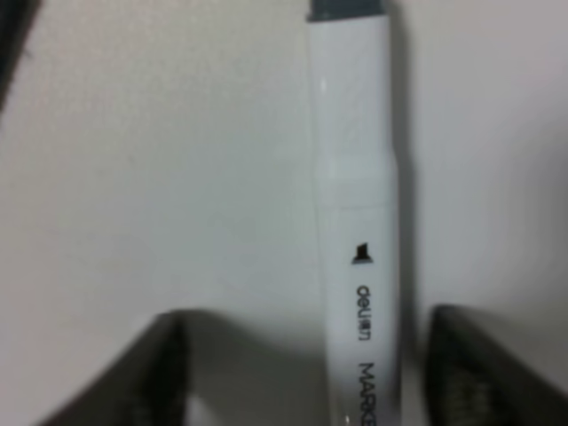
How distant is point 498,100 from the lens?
0.10 m

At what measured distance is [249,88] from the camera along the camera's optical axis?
10.6cm

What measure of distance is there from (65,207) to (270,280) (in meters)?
0.05

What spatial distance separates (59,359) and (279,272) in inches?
2.26

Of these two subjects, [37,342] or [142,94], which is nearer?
[142,94]

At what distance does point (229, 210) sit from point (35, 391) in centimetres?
6.9

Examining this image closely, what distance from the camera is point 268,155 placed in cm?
11.0

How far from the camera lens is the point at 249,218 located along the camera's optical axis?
0.379 feet

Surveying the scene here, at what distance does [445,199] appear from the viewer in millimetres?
113

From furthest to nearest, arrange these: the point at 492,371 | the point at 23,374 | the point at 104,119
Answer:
1. the point at 23,374
2. the point at 104,119
3. the point at 492,371

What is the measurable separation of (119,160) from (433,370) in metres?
0.08

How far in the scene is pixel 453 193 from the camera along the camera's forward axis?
0.11m

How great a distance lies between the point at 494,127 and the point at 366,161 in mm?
31

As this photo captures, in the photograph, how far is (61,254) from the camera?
12.0 cm

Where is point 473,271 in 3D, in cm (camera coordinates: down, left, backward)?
(1.3, -4.1, -11.9)

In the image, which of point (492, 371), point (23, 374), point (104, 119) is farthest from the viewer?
point (23, 374)

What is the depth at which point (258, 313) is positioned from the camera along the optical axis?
0.407 feet

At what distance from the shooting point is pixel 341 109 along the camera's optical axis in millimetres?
91

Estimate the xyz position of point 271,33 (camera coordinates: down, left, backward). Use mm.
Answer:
(-34, 3, -102)

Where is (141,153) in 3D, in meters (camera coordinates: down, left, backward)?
(-0.012, 0.030, -0.111)

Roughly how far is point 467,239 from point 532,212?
0.56 inches

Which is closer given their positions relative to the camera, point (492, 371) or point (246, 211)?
point (492, 371)
